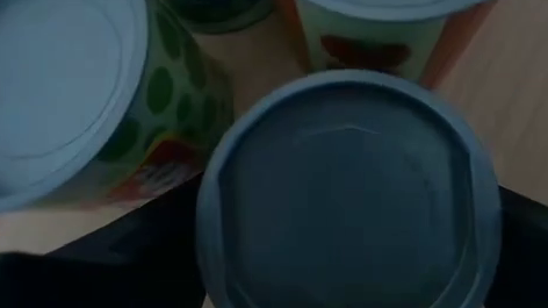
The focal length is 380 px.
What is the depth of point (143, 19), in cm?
7.4
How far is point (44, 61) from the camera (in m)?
0.078
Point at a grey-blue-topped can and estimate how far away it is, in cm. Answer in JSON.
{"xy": [350, 207], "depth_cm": 8.6}
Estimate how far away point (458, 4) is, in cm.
7.1
